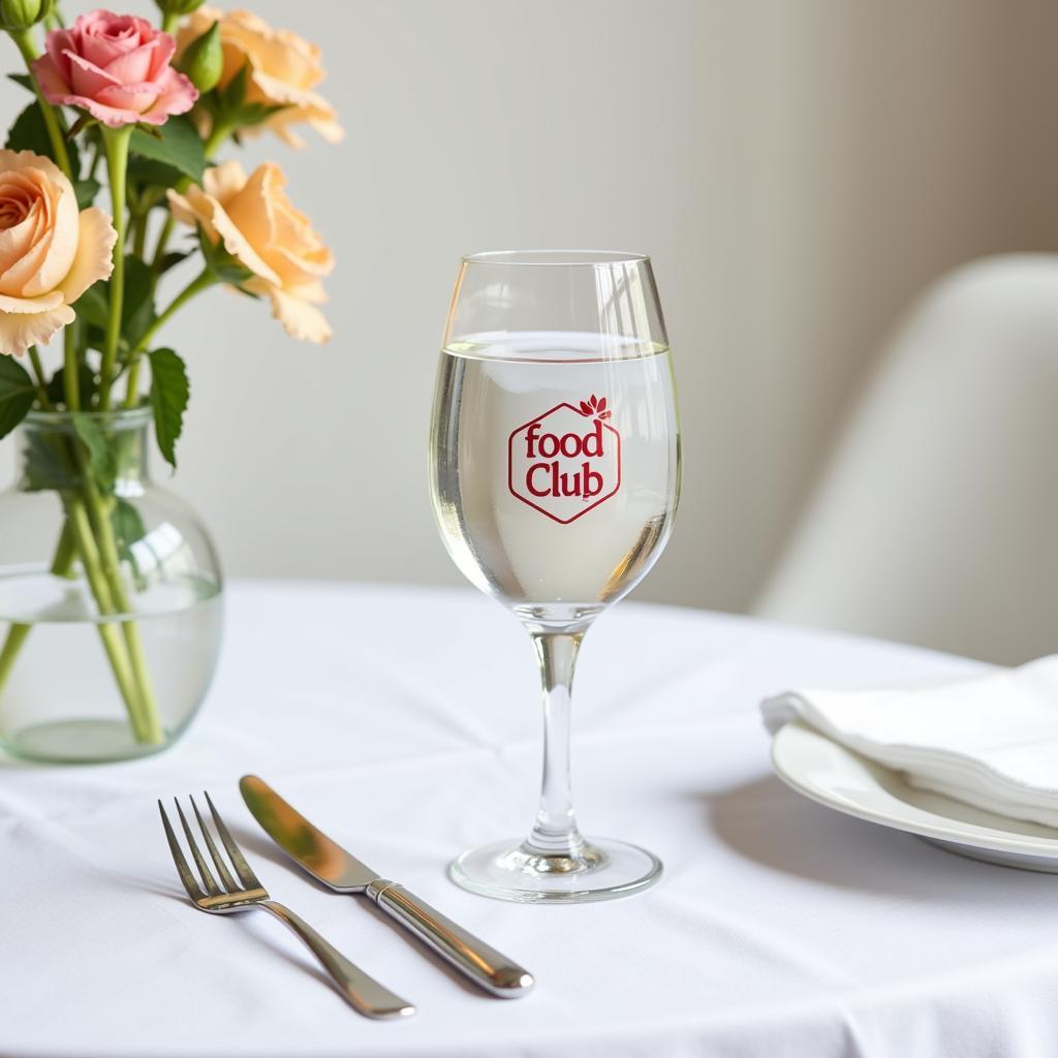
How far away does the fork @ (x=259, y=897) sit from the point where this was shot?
742 mm from the camera.
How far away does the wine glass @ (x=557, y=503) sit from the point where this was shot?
733 mm from the camera.
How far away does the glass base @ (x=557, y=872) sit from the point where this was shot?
765 mm from the camera.
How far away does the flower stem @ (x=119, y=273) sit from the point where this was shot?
869 mm from the camera.
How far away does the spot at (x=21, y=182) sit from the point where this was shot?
817 mm from the camera.
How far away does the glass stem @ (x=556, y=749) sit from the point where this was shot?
770 mm from the camera.
